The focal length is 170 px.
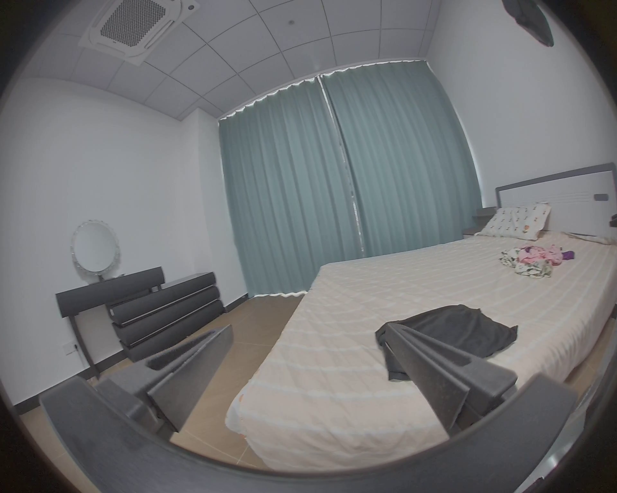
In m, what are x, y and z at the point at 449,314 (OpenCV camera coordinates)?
(0.411, 0.197, 0.374)

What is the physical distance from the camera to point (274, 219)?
210.0 cm

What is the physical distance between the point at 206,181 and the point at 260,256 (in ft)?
4.083

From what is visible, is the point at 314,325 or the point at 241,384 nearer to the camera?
the point at 314,325

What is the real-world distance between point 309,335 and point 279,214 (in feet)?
5.797

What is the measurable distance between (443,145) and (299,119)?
1.841 metres

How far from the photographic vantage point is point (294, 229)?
6.751 ft

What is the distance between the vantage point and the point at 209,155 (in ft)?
6.408

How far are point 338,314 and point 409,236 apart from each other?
1556mm

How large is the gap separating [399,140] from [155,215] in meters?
2.993

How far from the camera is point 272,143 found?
1.981 meters

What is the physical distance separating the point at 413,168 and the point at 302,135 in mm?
1390

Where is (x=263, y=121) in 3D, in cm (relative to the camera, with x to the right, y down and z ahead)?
(-63.2, -178.0, 196.7)

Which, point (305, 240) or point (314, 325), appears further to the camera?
point (305, 240)

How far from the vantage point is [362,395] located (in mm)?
254

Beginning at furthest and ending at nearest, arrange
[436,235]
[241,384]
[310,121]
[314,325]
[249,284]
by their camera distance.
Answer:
[249,284], [310,121], [436,235], [241,384], [314,325]

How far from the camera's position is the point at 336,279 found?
1.092m

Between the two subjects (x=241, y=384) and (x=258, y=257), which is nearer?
(x=241, y=384)

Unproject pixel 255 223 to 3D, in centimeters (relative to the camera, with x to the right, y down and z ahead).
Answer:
(-70.9, -31.5, 217.2)

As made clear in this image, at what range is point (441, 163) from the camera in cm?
150.0

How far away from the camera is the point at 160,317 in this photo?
1105mm

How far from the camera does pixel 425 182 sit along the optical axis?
1583 mm

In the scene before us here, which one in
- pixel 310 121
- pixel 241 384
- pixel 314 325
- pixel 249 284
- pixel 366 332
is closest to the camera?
pixel 366 332
